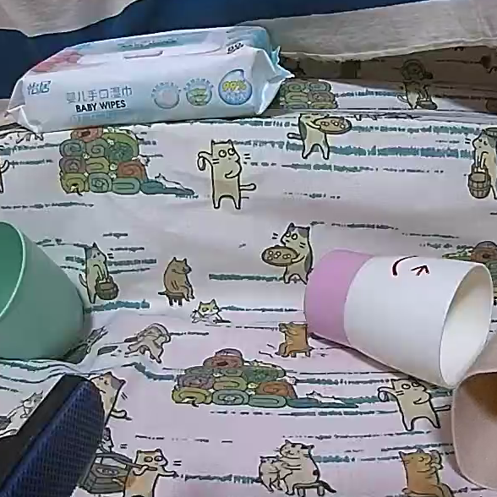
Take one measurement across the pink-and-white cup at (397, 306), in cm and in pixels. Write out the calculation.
Actual size ≈ 6.7 cm
Edges: (388, 366), (406, 256)
Size in pixels = √((406 - 388)² + (366 - 256)²) = 111 px
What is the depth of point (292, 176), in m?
0.372
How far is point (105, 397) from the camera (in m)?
0.276
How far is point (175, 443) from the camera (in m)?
0.253
